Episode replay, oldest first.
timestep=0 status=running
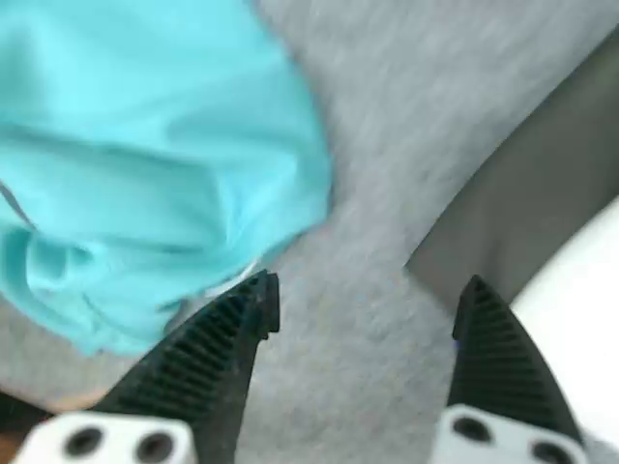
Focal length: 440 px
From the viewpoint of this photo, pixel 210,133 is 7.3 in away.
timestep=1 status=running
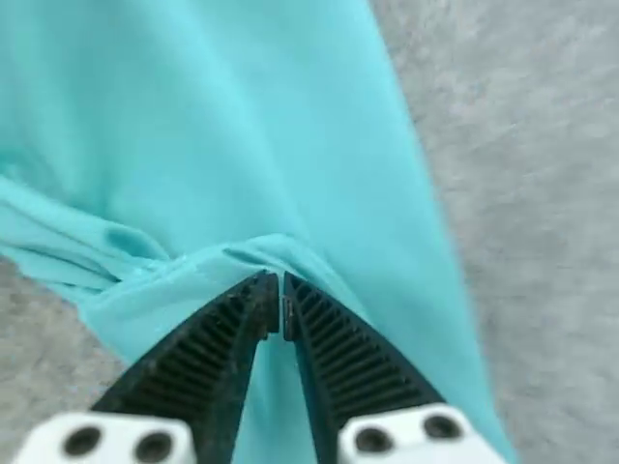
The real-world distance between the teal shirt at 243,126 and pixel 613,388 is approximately 7.4 in.
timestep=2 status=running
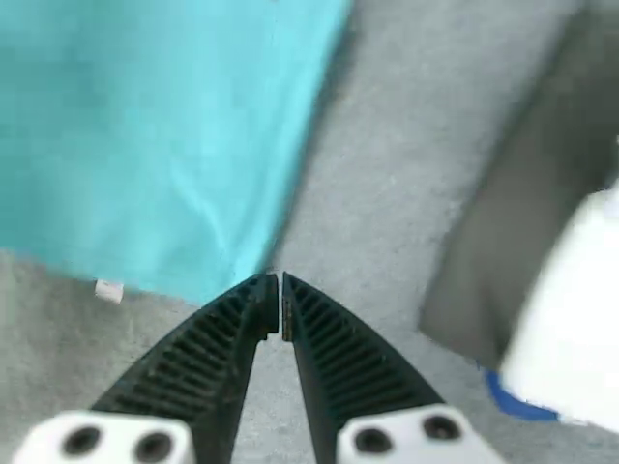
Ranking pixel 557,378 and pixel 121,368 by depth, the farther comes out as pixel 121,368.
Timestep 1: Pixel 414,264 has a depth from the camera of 5.8 in.
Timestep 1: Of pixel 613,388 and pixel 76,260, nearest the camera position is pixel 76,260.
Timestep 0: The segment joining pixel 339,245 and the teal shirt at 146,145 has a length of 3.8 in.
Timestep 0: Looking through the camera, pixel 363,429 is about 10.6 in away.
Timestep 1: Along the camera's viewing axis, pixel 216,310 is 4.4 in out.
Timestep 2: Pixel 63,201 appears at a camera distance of 8.4 in.
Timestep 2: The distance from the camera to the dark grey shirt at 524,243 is 7.4 in.
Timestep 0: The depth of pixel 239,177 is 7.7 in.
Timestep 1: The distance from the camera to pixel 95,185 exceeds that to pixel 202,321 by 1.3 in.
